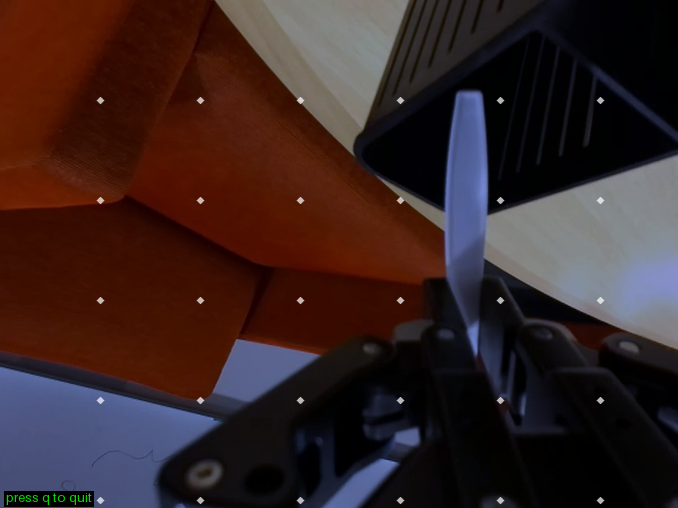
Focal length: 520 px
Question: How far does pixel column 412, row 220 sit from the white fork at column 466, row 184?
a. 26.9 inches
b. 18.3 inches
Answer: a

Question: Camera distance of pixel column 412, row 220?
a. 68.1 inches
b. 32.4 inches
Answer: b

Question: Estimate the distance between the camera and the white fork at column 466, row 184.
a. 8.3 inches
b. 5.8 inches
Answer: b

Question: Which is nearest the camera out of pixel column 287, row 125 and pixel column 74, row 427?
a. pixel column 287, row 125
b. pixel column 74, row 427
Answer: a

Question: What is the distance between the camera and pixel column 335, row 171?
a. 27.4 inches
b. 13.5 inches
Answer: a

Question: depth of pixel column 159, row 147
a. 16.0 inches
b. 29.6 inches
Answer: b

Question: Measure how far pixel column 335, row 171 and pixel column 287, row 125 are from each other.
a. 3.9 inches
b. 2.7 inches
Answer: a

